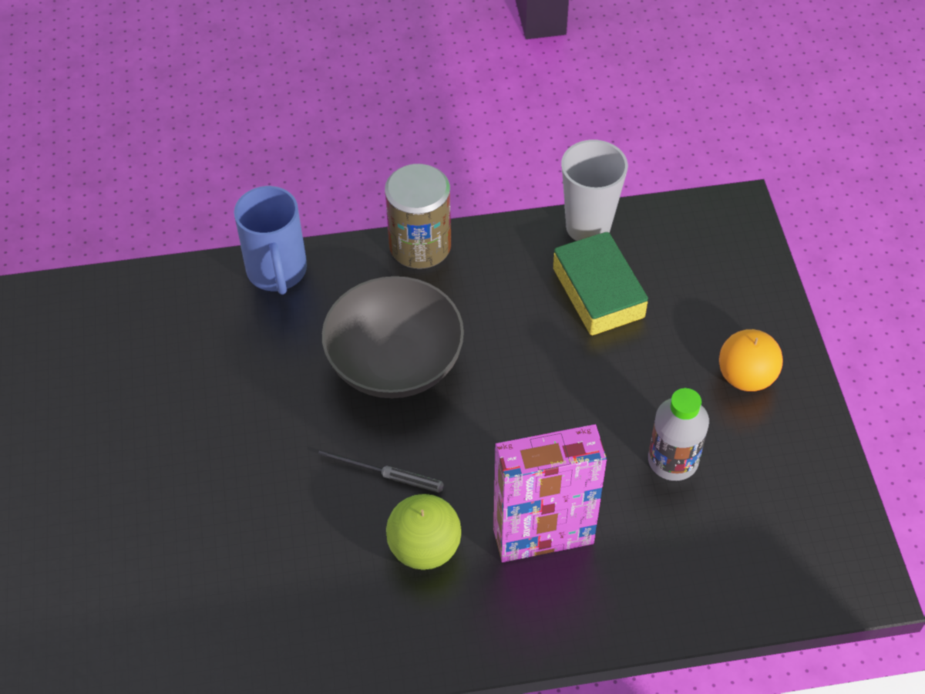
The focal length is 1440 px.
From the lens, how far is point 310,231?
2600mm

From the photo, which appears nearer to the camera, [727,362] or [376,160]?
[727,362]

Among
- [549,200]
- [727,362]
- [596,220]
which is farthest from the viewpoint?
[549,200]

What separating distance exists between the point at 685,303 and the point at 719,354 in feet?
0.26

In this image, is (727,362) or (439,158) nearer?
(727,362)

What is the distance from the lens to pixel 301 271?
66.56 inches

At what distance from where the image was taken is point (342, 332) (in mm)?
1628

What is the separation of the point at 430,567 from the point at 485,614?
0.07 meters

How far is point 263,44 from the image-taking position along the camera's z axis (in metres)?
2.87

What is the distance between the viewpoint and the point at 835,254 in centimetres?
256.2

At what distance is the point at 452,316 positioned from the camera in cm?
161.7

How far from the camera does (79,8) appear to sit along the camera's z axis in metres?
2.94

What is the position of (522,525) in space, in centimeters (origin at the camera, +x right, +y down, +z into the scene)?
(5.9, 17.7, 143.0)

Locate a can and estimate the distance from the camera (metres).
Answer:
[418, 215], 1.622 metres

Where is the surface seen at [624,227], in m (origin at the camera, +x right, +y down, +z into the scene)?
(0.196, -0.144, 1.741)

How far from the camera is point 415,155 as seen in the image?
2.70 meters

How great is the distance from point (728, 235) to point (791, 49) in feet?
4.12

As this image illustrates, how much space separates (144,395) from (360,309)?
0.853 feet

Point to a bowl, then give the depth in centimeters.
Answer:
(392, 336), 164.7 centimeters
